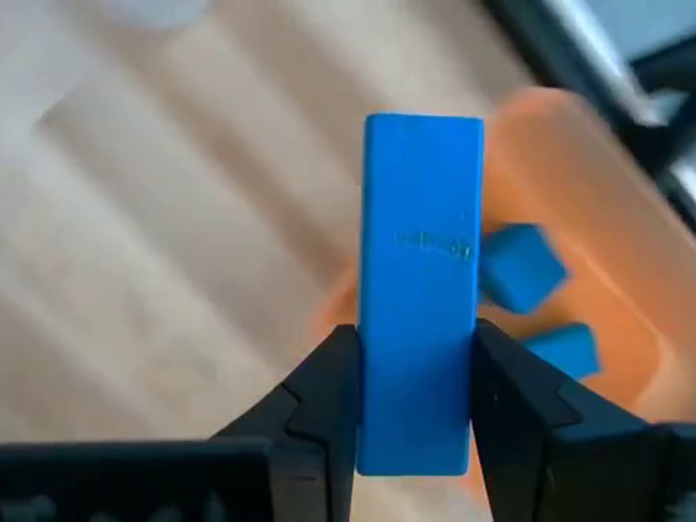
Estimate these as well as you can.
Which one's further back, the blue bar at (422,303) or the spot at pixel (102,308)? Between the blue bar at (422,303) and the spot at pixel (102,308), the more distant from the lens is the spot at pixel (102,308).
Pick the farther one: the spot at pixel (296,189) or the spot at pixel (403,373). Given the spot at pixel (296,189) and the spot at pixel (403,373), the farther one from the lens is the spot at pixel (296,189).
Depth of the orange tray at (645,303) from the viewer? [cm] Along the camera's viewing axis, the orange tray at (645,303) is 25 centimetres out.
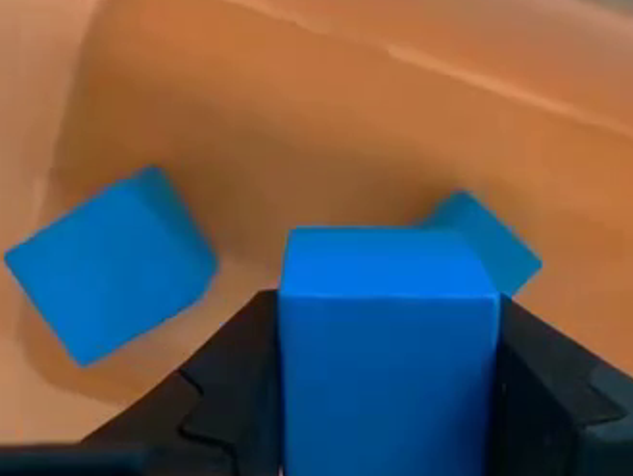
Which one's further back, the spot at pixel (583,411) or the spot at pixel (133,334)? Between the spot at pixel (583,411) and the spot at pixel (133,334), the more distant from the lens is the spot at pixel (133,334).
Pick the farther one: the blue cube at (385,353) or the spot at pixel (468,193). Given the blue cube at (385,353) and the spot at pixel (468,193), the farther one from the lens is the spot at pixel (468,193).
Depth of the spot at pixel (14,390) from the viewer? [cm] Along the camera's viewing axis, the spot at pixel (14,390) is 17 centimetres out.
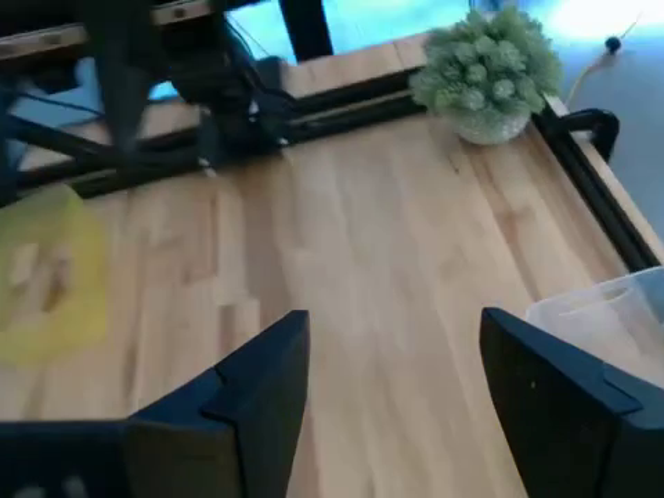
Which one's further back, the yellow tray at (32,270) or the spot at pixel (475,349)? Between the yellow tray at (32,270) and the spot at pixel (475,349), the more distant from the lens is the yellow tray at (32,270).
Pick the farther one: the spot at pixel (357,328) or the spot at pixel (170,28). Given the spot at pixel (357,328) and the spot at pixel (170,28), the farther one from the lens is the spot at pixel (357,328).
Depth of the spot at pixel (345,82) from the viewer? [cm] Along the camera's viewing axis, the spot at pixel (345,82) is 66 centimetres out.
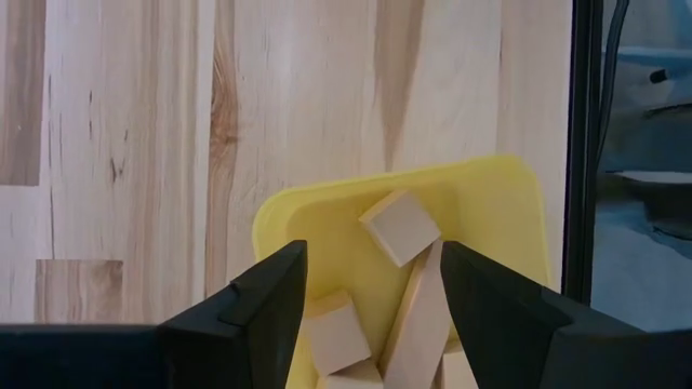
Depth of the spot at pixel (147,283) from the viewer? [cm] Along the camera's viewing axis, the spot at pixel (147,283) is 19 centimetres out.
